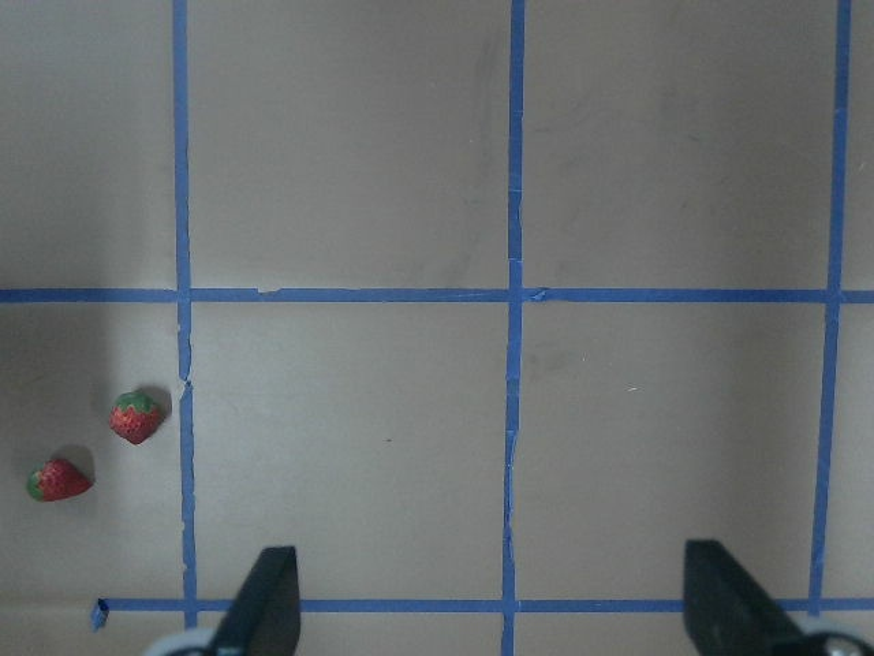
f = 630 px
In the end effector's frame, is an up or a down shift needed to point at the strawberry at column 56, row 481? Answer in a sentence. It's down in the gripper's frame.
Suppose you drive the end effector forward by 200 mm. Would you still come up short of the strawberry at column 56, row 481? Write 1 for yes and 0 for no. 1
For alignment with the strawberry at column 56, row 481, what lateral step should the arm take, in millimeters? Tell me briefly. From here, 286 mm to the left.
